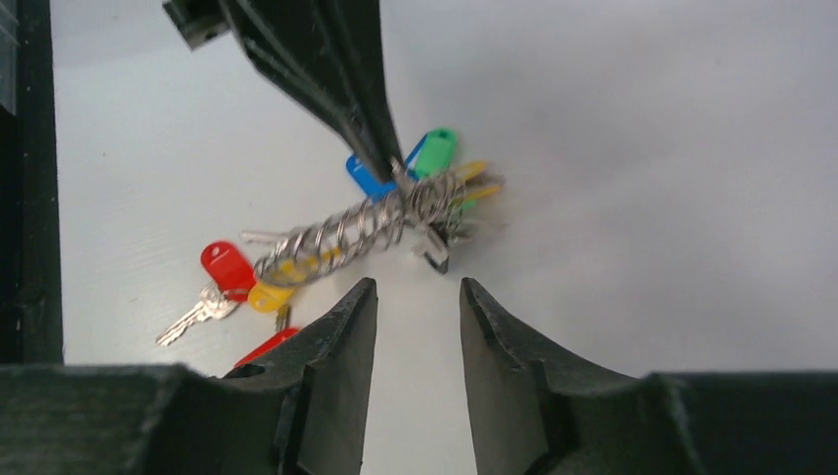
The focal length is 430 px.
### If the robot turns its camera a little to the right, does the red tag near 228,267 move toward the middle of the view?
no

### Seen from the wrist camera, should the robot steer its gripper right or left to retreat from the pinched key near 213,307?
right

